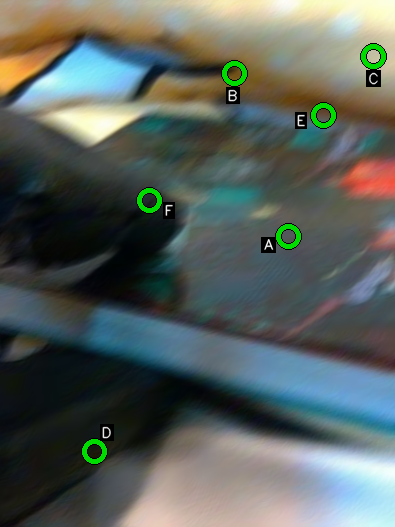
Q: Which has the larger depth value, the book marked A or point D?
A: The book marked A lies farther out.
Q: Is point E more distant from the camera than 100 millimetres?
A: Yes.
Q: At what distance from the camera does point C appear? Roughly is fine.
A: It's about 183 millimetres away.
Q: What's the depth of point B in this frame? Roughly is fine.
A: Looks like 224 millimetres.
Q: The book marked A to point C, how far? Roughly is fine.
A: Estimated: 114 millimetres.
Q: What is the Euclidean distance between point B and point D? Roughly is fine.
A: Around 200 millimetres, point to point.
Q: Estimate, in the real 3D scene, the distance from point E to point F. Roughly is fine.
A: About 153 millimetres.
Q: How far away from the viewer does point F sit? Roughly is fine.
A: Roughly 80 millimetres from the viewpoint.
